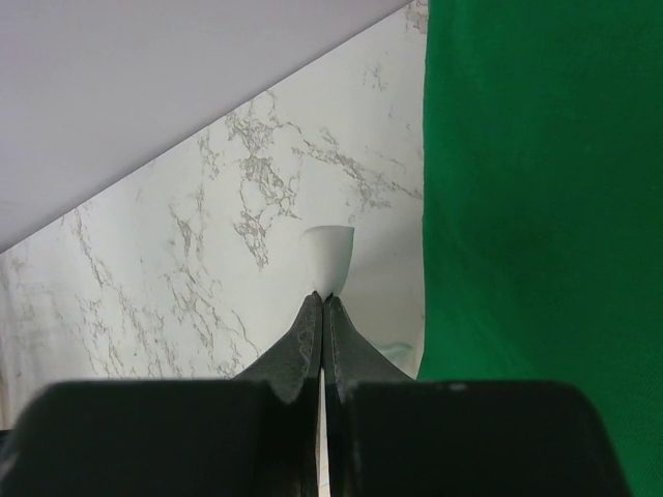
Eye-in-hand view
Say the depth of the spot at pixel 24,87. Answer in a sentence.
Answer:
The camera sees the spot at pixel 24,87 at a depth of 10.5 in.
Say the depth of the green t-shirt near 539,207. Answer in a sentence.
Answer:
The camera sees the green t-shirt near 539,207 at a depth of 5.1 in.
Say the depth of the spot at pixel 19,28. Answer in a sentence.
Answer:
The camera sees the spot at pixel 19,28 at a depth of 8.7 in.
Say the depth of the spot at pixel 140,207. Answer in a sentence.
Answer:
The camera sees the spot at pixel 140,207 at a depth of 16.1 in.
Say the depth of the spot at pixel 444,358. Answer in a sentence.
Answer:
The camera sees the spot at pixel 444,358 at a depth of 7.1 in.
